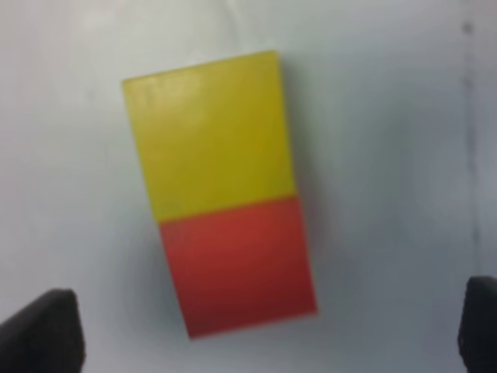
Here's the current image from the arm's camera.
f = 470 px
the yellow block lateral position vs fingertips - 0.6 cm to the left
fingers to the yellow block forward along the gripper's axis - 2.2 cm
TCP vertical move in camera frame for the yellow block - up
